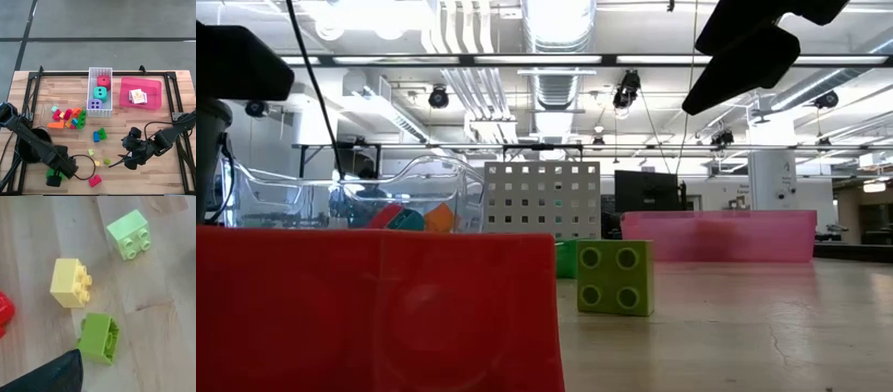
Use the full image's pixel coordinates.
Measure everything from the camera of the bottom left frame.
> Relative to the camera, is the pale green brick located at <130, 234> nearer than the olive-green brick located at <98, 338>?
no
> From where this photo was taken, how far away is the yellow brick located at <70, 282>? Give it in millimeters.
It's about 251 millimeters away.
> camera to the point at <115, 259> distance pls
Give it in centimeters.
28.8 centimeters or so.
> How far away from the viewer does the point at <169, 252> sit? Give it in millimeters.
The point at <169, 252> sits about 275 millimeters away.
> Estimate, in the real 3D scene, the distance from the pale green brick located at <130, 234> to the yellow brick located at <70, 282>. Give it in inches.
Around 2.6 inches, point to point.
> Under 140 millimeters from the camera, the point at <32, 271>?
no
